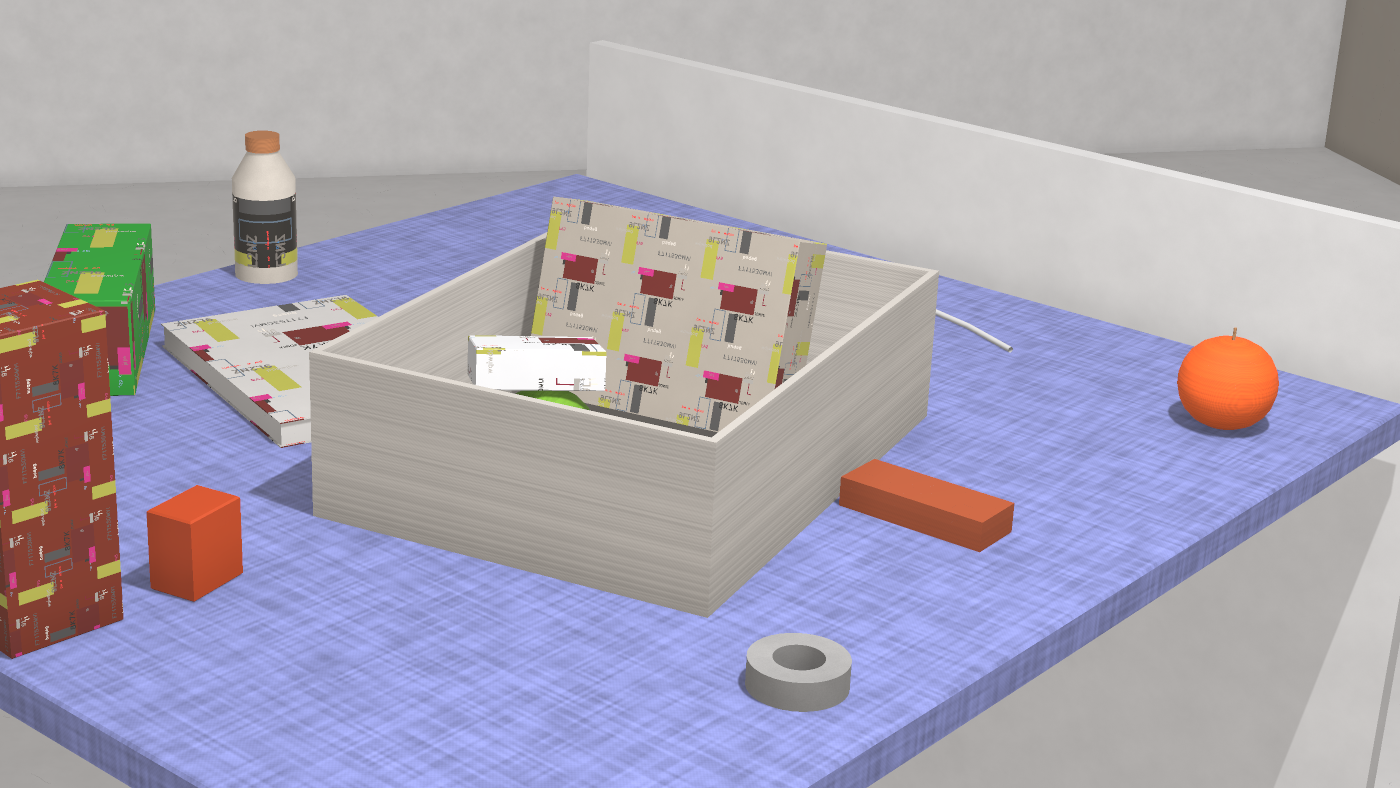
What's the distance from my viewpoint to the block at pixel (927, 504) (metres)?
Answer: 1.51
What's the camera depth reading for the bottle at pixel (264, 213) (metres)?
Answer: 1.93
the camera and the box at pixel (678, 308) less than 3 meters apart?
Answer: Yes.
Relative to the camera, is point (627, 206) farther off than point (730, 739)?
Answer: Yes.
